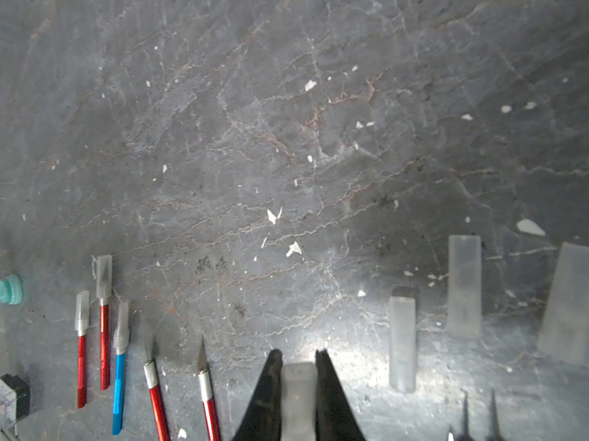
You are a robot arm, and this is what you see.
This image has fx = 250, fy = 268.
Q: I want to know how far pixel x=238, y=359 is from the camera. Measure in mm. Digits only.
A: 182
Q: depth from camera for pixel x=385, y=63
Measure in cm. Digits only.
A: 12.2
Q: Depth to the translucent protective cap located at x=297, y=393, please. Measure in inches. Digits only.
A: 3.0
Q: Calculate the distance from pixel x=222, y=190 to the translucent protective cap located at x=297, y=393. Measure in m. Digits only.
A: 0.136
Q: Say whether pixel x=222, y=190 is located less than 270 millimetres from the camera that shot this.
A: yes
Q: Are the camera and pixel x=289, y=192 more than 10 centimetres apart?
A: yes
